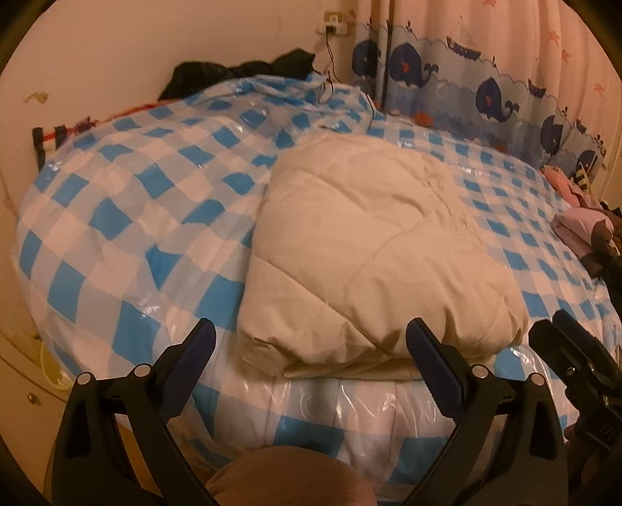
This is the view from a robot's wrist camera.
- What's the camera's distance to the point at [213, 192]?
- About 0.354 m.
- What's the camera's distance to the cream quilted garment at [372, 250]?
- About 0.145 m.
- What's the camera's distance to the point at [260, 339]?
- About 0.122 m.
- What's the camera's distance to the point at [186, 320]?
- About 0.197 m.
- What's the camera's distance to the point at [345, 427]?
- About 0.157 m.
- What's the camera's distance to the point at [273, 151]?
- About 0.511 m.
